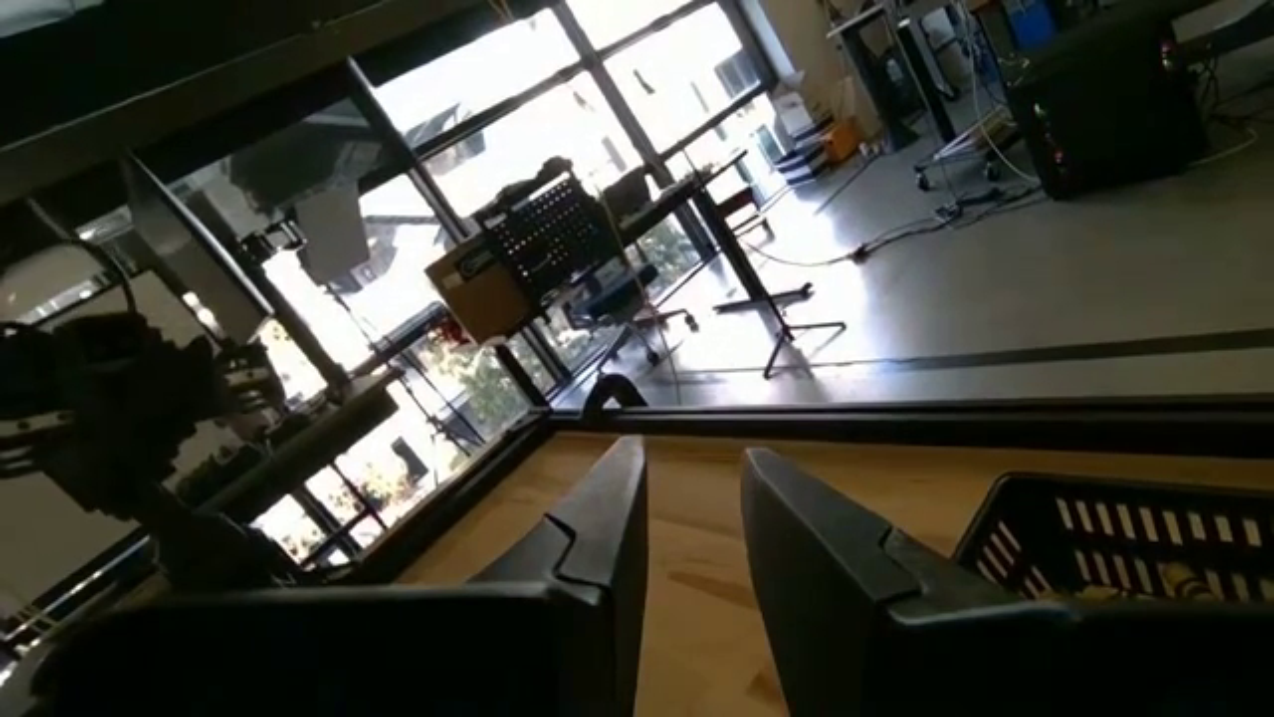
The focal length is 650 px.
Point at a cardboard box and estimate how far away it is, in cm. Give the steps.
Pixel: (474, 285)
Edges: (452, 252), (509, 333)
Size in pixels = √((509 - 452)² + (333 - 252)²) = 99 px
Actual size ≈ 37.9 cm
Distance = focal length · actual size / size in pixels = 650 · 37.9 / 99 = 248.8 cm
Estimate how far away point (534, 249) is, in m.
2.503
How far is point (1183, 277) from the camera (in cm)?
177.4
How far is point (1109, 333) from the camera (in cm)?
174.6
